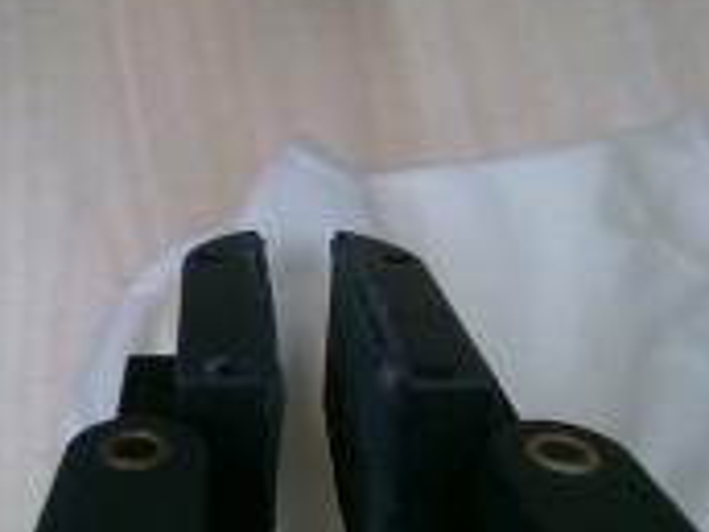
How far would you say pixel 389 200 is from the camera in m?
0.175

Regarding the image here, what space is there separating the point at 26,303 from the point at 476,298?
0.277 feet

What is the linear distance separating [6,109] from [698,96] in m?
0.139

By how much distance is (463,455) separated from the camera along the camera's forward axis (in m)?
0.075

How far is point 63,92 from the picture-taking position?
0.182m

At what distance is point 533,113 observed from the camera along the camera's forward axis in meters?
0.182

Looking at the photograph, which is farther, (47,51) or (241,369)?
(47,51)

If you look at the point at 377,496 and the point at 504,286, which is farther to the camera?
the point at 504,286

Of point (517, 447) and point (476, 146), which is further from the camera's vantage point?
point (476, 146)

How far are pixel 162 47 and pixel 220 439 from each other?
5.20 inches

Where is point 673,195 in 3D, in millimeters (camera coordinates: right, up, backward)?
(58, 13, -177)

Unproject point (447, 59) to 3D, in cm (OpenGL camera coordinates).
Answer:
(1.8, 4.2, -18.6)

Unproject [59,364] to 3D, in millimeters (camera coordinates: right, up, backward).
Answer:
(-55, -19, -162)

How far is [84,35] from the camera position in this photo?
186 mm

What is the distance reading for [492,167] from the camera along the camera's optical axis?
178 mm

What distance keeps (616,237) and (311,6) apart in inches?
3.03

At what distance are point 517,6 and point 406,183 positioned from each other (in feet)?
0.153

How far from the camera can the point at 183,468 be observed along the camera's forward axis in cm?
6.4

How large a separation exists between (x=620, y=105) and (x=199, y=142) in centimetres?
8.2

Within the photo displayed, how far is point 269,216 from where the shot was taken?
16.8cm

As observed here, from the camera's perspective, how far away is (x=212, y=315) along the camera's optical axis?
3.19 inches
